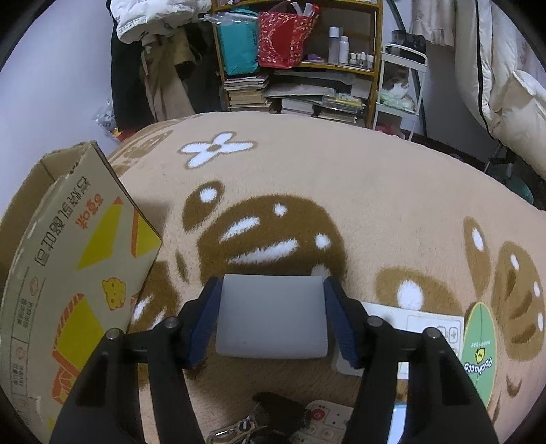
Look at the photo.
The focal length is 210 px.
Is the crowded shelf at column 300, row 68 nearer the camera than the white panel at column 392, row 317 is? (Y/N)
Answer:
N
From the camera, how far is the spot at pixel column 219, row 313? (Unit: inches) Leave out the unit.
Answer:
4.0
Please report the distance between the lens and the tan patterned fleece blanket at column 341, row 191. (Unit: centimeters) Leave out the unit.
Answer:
20.0
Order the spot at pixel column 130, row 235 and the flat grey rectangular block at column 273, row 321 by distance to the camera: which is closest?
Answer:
flat grey rectangular block at column 273, row 321
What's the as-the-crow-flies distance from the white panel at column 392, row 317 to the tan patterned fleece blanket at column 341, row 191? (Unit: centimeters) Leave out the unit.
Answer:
13.0
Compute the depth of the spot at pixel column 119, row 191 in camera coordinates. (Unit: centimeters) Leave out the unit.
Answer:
11.3
